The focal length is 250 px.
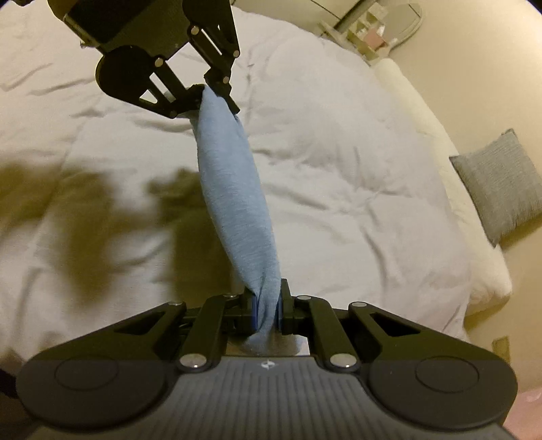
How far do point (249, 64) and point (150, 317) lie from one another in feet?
2.481

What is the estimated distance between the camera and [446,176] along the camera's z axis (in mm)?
869

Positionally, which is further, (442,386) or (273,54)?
(273,54)

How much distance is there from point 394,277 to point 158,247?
0.473 meters

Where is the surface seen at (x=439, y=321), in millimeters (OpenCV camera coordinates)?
(485, 257, 569)

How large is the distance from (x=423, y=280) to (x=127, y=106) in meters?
0.745

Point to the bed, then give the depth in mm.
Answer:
[338,176], 578 mm

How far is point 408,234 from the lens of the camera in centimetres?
58.5

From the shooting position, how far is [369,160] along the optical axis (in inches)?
25.29

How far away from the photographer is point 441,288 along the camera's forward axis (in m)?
0.560

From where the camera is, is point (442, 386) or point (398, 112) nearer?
point (442, 386)

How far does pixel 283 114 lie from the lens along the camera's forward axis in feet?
1.838

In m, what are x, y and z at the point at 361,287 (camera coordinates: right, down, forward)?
(0.175, 0.108, 0.454)

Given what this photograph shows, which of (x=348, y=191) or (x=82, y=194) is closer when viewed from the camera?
(x=82, y=194)

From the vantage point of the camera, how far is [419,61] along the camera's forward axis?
1.170 m

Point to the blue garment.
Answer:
[236,202]

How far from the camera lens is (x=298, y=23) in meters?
1.640

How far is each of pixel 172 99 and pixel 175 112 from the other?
0.015 m

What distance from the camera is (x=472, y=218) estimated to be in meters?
0.774
